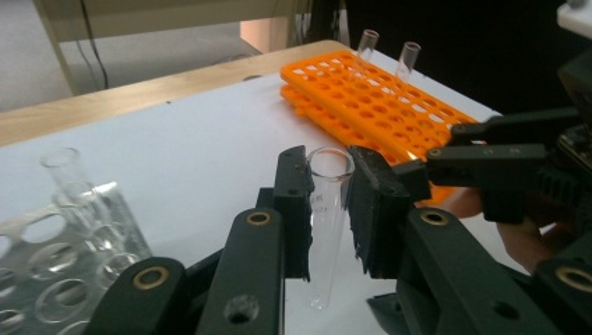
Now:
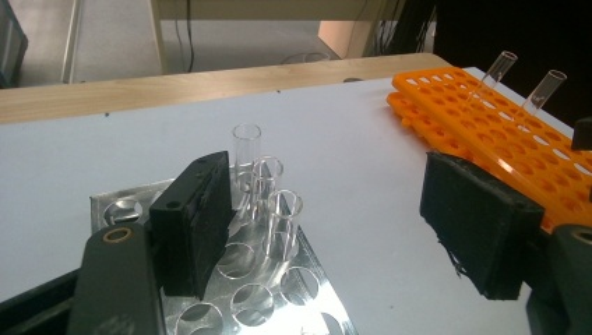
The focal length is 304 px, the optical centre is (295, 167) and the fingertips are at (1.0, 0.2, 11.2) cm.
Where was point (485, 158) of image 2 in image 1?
[370, 136]
